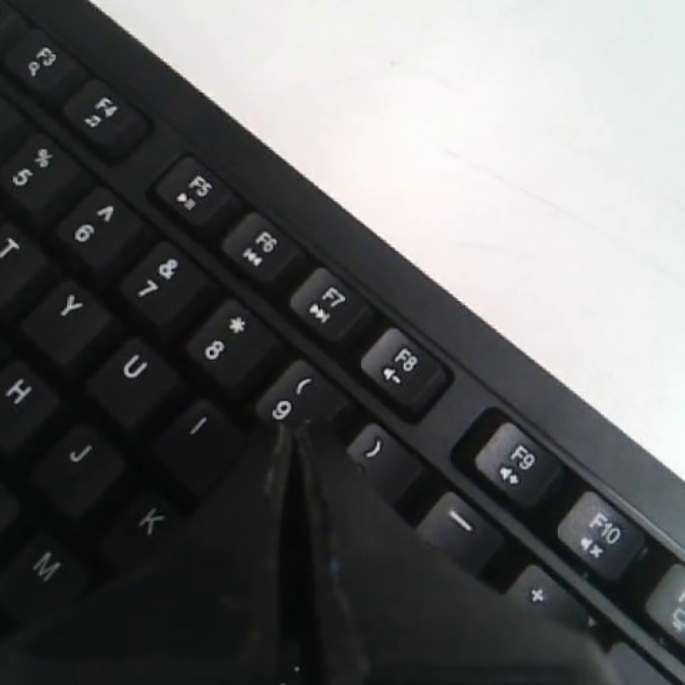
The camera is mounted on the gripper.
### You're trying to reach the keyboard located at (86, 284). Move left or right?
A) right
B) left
B

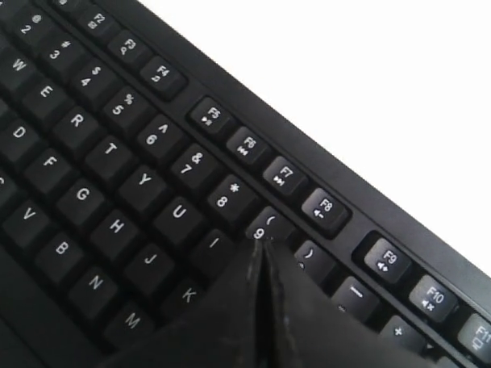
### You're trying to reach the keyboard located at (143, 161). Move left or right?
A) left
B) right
A

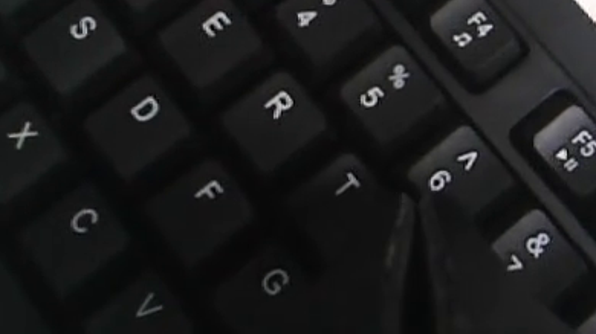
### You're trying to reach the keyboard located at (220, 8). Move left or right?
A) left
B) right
A

